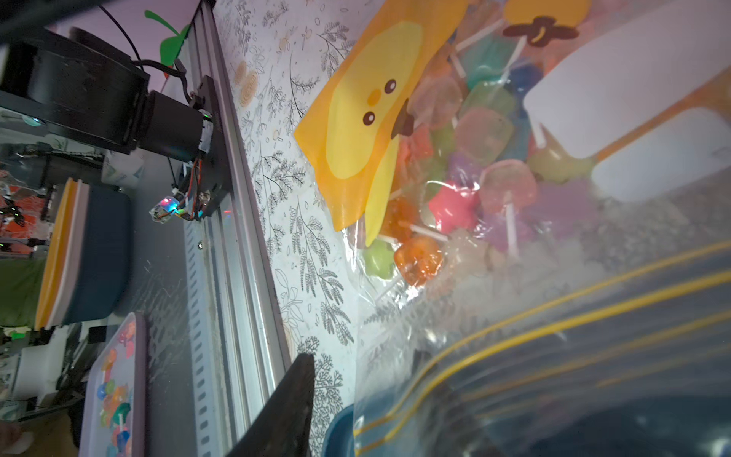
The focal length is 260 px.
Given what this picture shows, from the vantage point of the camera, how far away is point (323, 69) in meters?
0.213

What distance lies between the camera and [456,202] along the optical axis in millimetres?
127

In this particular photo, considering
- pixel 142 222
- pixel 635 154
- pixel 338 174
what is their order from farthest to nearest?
pixel 142 222
pixel 338 174
pixel 635 154

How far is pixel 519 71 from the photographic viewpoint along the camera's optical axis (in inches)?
4.41

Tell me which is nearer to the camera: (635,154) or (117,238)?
(635,154)

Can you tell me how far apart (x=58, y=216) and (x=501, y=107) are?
2.257ft

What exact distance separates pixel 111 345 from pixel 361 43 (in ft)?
1.835

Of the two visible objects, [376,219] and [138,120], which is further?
[138,120]

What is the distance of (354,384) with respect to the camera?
146mm

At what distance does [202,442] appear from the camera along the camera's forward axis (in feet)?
0.755

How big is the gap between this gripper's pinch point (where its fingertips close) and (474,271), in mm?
67

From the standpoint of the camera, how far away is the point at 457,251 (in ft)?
0.417

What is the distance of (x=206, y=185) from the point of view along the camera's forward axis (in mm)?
291

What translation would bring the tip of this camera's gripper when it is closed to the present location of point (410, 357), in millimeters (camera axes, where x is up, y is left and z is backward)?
(-14, -25, -39)

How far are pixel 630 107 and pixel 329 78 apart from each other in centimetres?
18.2

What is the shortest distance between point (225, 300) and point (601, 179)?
0.919 feet

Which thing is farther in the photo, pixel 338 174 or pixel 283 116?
pixel 283 116

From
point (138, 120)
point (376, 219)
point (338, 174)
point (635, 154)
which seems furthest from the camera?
point (138, 120)

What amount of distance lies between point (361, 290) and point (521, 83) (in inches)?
4.92

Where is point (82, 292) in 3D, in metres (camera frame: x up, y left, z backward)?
(-0.104, 0.453, -0.415)

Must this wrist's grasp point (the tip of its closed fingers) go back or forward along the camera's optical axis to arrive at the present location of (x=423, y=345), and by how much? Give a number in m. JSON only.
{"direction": "forward", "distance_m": 0.035}

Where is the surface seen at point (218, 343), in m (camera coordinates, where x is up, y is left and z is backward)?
(-0.104, 0.134, -0.240)

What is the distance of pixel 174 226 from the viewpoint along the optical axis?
0.356 meters

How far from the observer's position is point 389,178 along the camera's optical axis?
15.7 centimetres

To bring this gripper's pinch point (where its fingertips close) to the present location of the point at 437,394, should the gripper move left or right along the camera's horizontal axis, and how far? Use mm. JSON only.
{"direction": "right", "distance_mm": 21}

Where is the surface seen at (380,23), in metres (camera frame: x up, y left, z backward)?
(0.121, -0.012, -0.165)

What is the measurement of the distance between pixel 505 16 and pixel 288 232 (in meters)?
0.182
